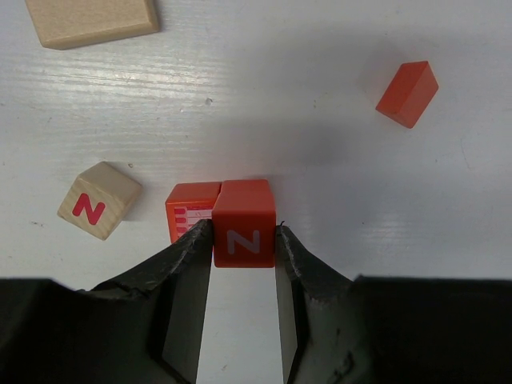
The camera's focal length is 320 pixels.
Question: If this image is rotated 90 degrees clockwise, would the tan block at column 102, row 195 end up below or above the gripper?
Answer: Above.

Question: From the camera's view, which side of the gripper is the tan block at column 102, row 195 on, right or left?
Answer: Left.

